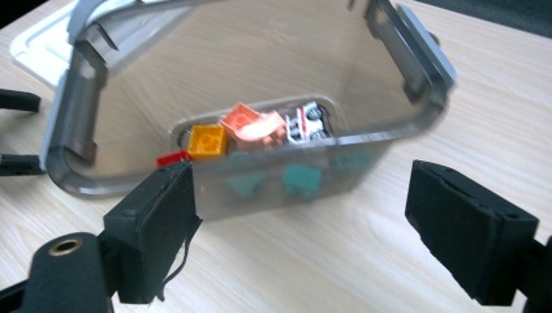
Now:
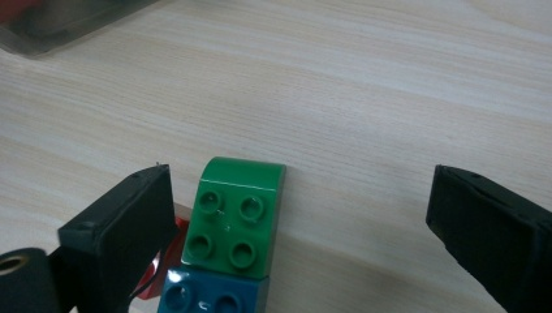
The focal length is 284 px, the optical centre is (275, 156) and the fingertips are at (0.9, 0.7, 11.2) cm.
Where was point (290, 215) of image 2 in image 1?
out of view
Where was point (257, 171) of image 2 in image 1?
out of view
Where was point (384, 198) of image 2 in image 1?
out of view
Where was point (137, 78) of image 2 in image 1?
[244, 261]
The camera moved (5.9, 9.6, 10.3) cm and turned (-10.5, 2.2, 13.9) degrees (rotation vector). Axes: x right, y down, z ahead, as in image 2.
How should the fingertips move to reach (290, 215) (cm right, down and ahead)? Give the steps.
Same point in image 1: out of view, so can't triangulate
Estimated depth ≈ 12.5 cm
Right of the camera = (x − centre x) × depth / focal length = (290 − 275) × 12.5 / 284 = 0.7 cm
Down from the camera = (y − centre y) × depth / focal length = (215 − 156) × 12.5 / 284 = 2.6 cm
From the fingertips = (right, down, depth) − fingertips = (0.7, 2.6, 12.5) − (0.9, 0.7, 11.2) = (-0.2, 1.9, 1.3) cm
Between the fingers? no
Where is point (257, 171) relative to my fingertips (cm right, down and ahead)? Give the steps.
Same point in image 1: out of view, so can't triangulate
Estimated depth ≈ 11.7 cm
Right of the camera = (x − centre x) × depth / focal length = (257 − 275) × 11.7 / 284 = -0.7 cm
Down from the camera = (y − centre y) × depth / focal length = (171 − 156) × 11.7 / 284 = 0.6 cm
From the fingertips = (right, down, depth) − fingertips = (-0.7, 0.6, 11.7) − (0.9, 0.7, 11.2) = (-1.6, -0.1, 0.5) cm
Between the fingers? yes
